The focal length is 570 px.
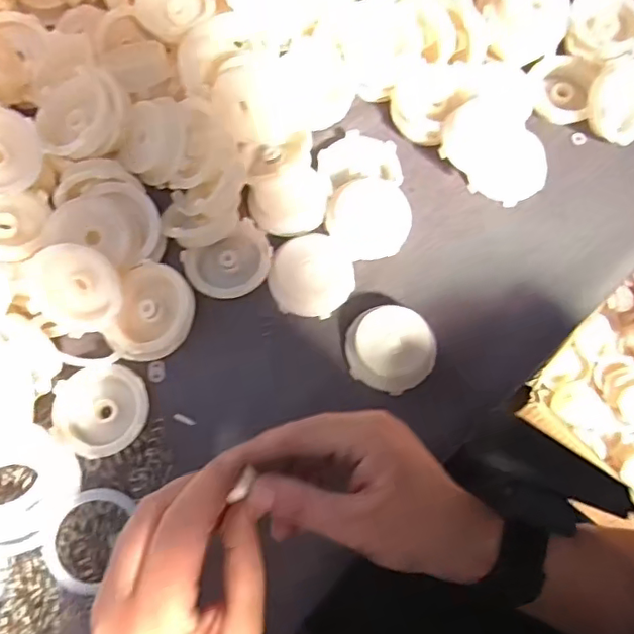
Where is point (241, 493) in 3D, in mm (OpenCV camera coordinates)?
(-34, 80, 259)

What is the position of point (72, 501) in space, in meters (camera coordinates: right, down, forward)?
(-0.134, 0.100, 0.311)

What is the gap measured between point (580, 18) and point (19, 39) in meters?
0.405

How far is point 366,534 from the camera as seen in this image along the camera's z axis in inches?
9.69

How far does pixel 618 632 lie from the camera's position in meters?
0.277

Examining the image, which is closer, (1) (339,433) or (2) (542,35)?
(1) (339,433)

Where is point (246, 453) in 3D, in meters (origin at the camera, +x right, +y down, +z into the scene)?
(-0.030, 0.059, 0.248)

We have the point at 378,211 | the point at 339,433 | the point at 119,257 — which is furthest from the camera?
the point at 378,211

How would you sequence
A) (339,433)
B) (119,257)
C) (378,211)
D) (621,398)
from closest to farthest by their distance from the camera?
(339,433)
(119,257)
(378,211)
(621,398)

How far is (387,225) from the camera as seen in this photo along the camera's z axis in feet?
1.244

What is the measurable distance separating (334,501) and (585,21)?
0.393m

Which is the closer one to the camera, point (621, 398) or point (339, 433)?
point (339, 433)

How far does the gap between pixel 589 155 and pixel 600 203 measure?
36 millimetres

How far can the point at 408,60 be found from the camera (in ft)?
1.304

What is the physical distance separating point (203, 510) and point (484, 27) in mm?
356

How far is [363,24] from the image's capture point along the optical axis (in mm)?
402

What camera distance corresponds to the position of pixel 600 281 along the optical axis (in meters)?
0.380

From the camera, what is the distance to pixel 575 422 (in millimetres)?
785

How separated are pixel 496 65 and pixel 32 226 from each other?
33.3cm

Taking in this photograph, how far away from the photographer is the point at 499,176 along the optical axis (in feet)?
1.265

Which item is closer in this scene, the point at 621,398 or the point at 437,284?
the point at 437,284

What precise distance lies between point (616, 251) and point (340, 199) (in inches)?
7.40

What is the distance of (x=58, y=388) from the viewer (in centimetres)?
33.7
